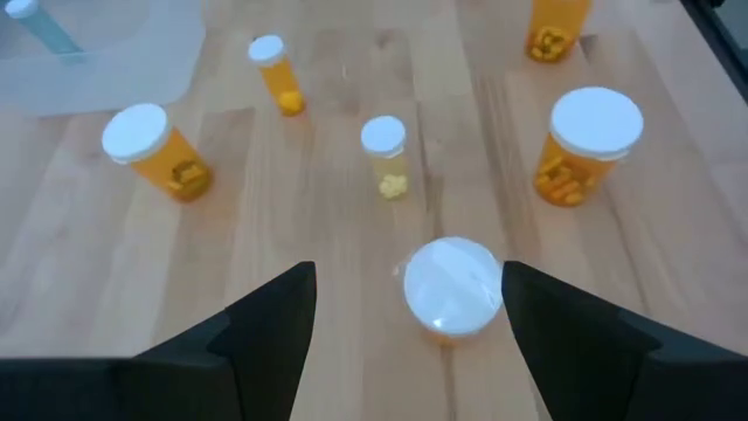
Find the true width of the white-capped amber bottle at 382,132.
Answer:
2.2 cm, roughly.
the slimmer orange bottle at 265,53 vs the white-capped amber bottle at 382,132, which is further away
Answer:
The slimmer orange bottle, by depth.
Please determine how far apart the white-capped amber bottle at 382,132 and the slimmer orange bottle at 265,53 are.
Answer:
Close to 11.8 cm.
